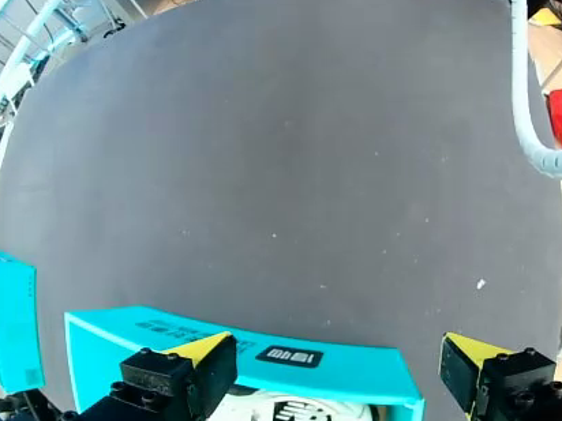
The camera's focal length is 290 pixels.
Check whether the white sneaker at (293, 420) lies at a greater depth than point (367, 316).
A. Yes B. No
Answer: B.
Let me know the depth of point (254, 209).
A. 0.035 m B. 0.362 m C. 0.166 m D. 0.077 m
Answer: B.
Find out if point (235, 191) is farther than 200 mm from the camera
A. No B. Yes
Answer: B.
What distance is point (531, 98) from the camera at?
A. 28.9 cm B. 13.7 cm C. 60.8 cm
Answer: A.
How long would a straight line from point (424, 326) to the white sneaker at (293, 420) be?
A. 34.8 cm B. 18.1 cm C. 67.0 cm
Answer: B.
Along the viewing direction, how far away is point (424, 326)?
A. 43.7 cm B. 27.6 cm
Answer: B.
